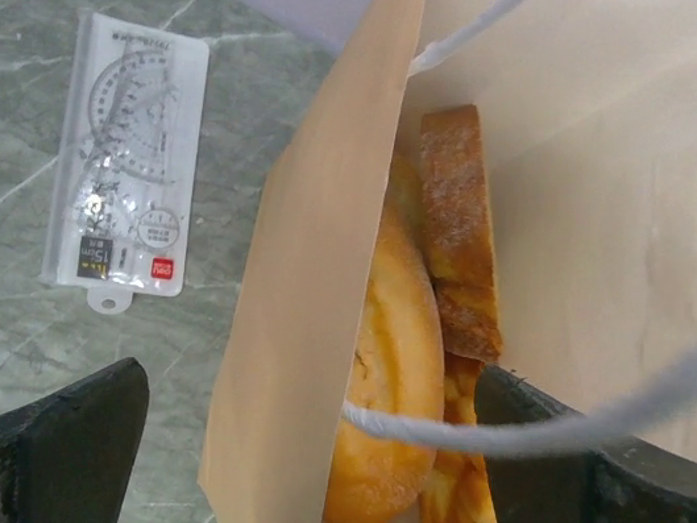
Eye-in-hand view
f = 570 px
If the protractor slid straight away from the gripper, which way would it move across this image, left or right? left
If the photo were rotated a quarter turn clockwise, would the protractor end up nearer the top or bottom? top
